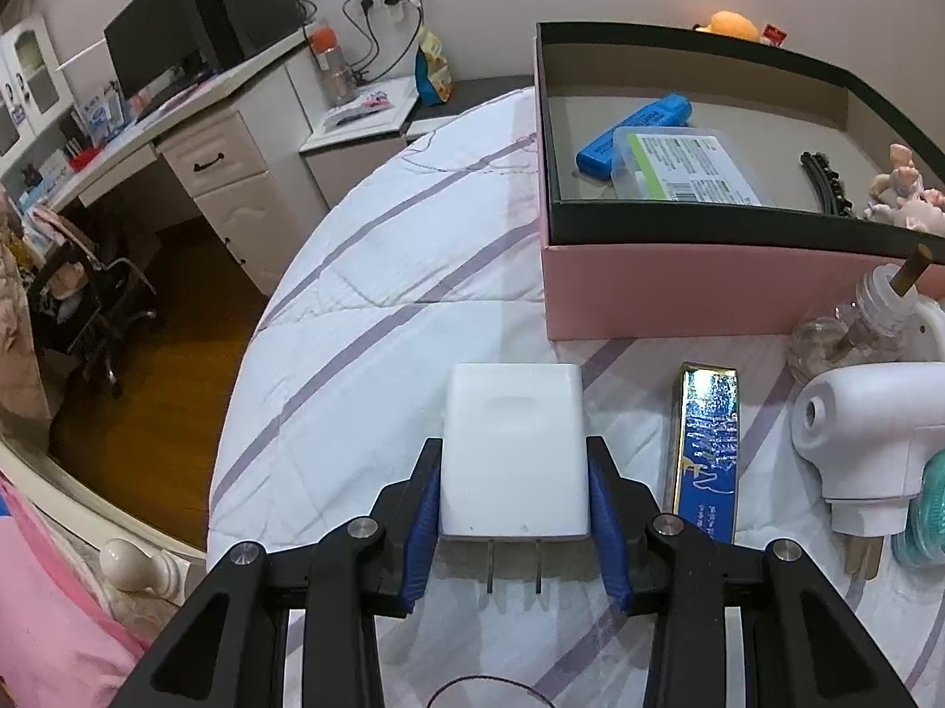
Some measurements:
Please determine how far apart the white plug-in vaporiser at (514, 439) and the blue case at (672, 110) are. Give it in inches.
=> It comes to 8 inches.
Is the blue case at (672, 110) or the white plug-in vaporiser at (514, 439) the nearer one?
=> The white plug-in vaporiser is in front.
Is the breadth of the white plug-in vaporiser at (514, 439) smaller than 0.6 inches? Yes or no?
=> no
